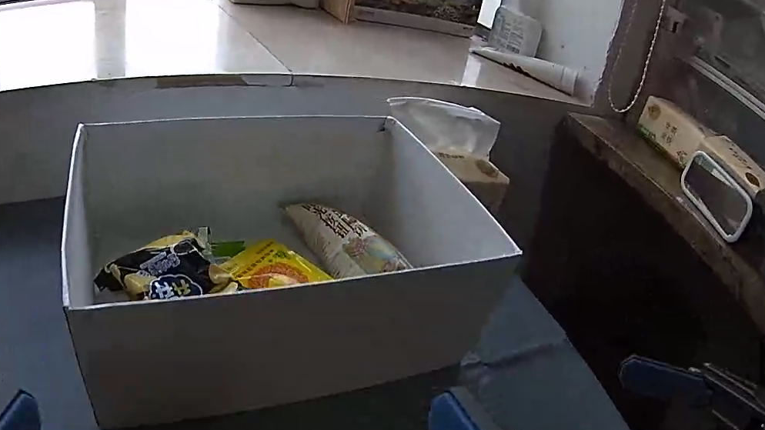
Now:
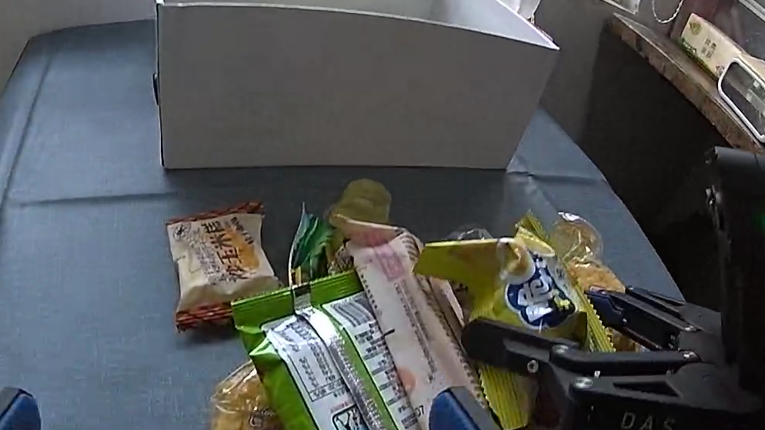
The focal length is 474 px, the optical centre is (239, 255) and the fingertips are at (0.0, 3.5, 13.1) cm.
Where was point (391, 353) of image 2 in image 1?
out of view
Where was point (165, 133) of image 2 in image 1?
[95, 403]
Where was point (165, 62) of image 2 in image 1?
[84, 352]
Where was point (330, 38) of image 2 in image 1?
[267, 313]
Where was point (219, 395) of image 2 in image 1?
out of view
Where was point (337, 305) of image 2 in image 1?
out of view
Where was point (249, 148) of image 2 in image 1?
[186, 409]
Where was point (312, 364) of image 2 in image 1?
out of view
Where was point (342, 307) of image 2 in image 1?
out of view
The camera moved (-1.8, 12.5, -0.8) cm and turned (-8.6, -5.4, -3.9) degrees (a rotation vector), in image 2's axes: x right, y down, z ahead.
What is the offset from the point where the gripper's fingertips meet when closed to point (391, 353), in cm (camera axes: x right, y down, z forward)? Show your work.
Match in image 1: out of view, so can't triangulate
Depth by eye ≈ 19.8 cm
Right of the camera ≈ 6.7 cm
Down from the camera ≈ 4.4 cm
Offset = (right, down, depth) - fingertips = (6.7, 4.4, 19.8) - (0.0, 3.5, 13.1) = (6.7, 0.9, 6.7) cm
Would closing now pinch that exact spot? no
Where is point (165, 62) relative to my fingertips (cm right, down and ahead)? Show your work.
Match in image 1: (84, 352)
Lens distortion: too large to triangulate
Depth by eye ≈ 25.9 cm
Right of the camera ≈ -4.3 cm
Down from the camera ≈ -11.3 cm
Offset = (right, down, depth) - fingertips = (-4.3, -11.3, 25.9) - (0.0, 3.5, 13.1) = (-4.3, -14.8, 12.8) cm
Would closing now pinch that exact spot? no
